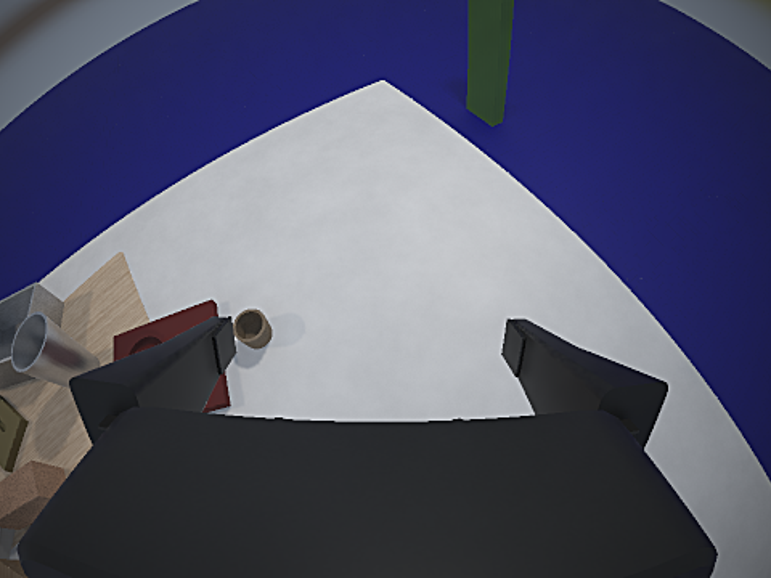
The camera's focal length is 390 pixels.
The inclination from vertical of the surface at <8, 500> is 89 degrees.
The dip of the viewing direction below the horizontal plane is 60 degrees.
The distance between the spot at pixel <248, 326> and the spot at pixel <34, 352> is 9.9 in.
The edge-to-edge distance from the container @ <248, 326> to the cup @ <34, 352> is 7.2 in.
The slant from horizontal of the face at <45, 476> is 90 degrees.
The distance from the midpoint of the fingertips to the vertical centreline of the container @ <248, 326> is 6.1 in.
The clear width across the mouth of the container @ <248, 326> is 1.1 in.
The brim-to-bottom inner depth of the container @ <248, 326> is 0.8 in.
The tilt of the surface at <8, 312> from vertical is 0 degrees.
